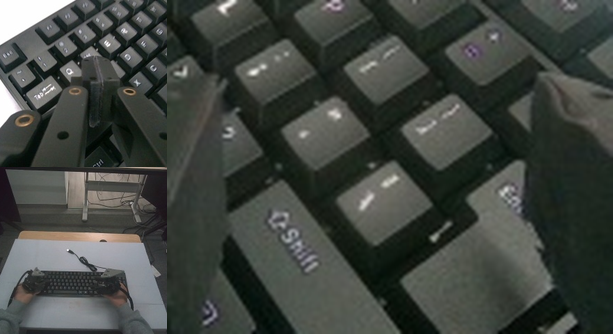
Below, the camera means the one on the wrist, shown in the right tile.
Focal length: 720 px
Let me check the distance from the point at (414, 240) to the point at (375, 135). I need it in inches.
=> Roughly 0.9 inches in a straight line.
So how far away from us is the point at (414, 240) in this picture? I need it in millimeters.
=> That's 132 millimeters.
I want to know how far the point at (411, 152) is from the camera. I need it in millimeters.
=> About 139 millimeters.
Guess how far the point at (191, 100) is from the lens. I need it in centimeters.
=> Around 9.1 centimeters.
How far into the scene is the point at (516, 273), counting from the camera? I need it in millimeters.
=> Somewhere near 127 millimeters.
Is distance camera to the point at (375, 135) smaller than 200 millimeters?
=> yes
